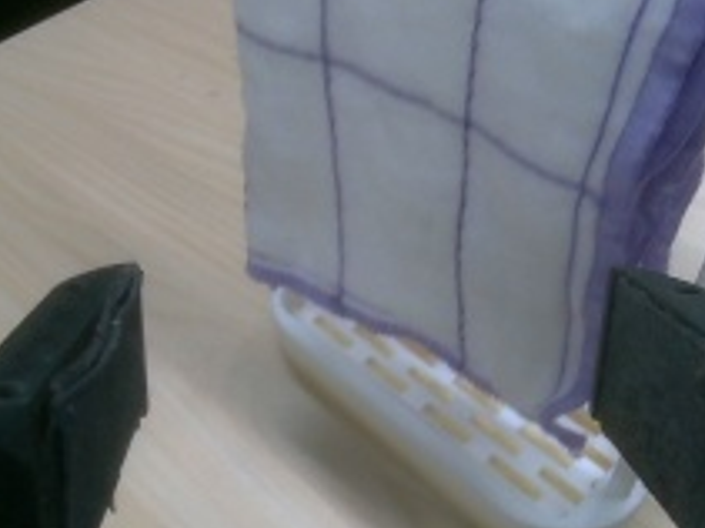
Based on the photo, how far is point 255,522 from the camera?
0.264 meters

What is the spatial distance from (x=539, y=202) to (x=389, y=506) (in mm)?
143

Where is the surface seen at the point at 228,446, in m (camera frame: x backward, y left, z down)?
(-0.285, 0.049, 0.072)

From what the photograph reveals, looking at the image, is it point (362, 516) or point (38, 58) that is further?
point (38, 58)

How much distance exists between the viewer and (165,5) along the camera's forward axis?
0.536 m

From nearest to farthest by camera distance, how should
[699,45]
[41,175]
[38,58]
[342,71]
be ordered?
[699,45] → [342,71] → [41,175] → [38,58]

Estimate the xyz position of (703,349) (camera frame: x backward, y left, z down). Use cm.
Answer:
(-8.1, -3.8, 0.9)

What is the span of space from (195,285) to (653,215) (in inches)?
9.07

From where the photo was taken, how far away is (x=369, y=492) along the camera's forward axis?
27.1 cm

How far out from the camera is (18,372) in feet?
0.223

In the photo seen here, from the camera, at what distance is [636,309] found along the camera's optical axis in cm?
9.5

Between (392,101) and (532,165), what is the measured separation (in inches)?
1.62

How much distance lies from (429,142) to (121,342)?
12.1cm

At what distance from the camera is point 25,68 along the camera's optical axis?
0.484 metres

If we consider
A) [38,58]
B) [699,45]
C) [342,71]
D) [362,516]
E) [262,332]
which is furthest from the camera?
[38,58]

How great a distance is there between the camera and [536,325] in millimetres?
198

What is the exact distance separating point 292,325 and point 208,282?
6.9 cm

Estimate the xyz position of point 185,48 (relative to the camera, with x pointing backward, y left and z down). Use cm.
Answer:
(-49.2, 11.6, -14.8)

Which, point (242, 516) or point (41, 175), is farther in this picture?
point (41, 175)

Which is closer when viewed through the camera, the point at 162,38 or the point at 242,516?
the point at 242,516

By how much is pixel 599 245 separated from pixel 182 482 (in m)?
0.184

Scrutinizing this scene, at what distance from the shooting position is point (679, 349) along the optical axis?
8.6cm

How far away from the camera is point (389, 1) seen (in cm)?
17.2
